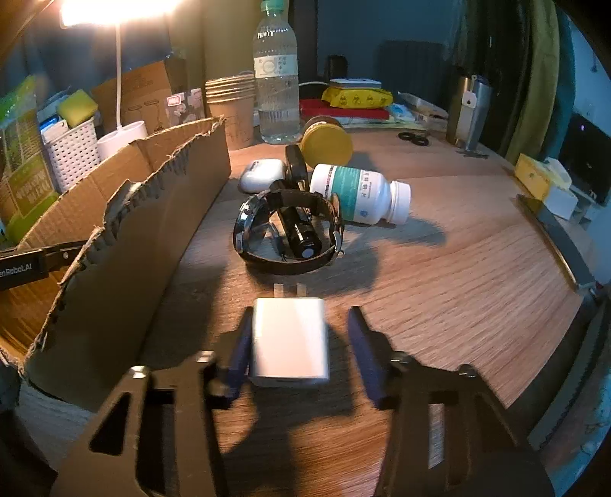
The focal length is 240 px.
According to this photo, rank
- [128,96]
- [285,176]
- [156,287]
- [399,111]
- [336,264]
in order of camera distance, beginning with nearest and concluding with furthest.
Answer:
1. [156,287]
2. [336,264]
3. [285,176]
4. [128,96]
5. [399,111]

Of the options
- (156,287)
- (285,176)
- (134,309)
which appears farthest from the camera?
(285,176)

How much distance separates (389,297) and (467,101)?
412mm

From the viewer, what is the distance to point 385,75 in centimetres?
54.4

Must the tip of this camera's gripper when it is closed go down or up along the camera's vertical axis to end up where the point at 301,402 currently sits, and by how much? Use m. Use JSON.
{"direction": "down", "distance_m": 0.036}

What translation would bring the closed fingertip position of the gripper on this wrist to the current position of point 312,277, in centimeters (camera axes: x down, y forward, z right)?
(-1.9, 2.2, 0.5)

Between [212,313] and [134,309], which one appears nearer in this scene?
[134,309]

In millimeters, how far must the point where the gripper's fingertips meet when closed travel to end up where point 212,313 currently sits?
55

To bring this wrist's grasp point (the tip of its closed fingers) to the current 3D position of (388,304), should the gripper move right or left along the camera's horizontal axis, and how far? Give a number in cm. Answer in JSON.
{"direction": "right", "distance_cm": 5.2}

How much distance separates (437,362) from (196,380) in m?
0.12

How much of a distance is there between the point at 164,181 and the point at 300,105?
0.38 m

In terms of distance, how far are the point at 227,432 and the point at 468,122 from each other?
52.4 centimetres

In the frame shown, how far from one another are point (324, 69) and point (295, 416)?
2.258 ft

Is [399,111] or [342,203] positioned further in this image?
[399,111]

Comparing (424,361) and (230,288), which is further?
(230,288)

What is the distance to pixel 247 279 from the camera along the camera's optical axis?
15.0 cm

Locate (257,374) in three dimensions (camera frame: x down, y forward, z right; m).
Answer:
(0.050, 0.085, -0.018)

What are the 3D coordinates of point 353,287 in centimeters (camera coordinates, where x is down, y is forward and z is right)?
(2.4, 14.5, 3.2)

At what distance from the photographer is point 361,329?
0.300ft

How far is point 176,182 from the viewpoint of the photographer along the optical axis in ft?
0.44

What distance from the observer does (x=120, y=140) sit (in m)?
0.26

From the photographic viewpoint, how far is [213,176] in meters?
0.20

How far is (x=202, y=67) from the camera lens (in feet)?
1.14

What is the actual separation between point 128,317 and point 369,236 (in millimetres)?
173

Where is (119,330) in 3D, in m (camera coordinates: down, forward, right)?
(0.040, 0.087, -0.092)

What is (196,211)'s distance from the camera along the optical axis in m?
0.17

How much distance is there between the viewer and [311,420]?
0.292 ft
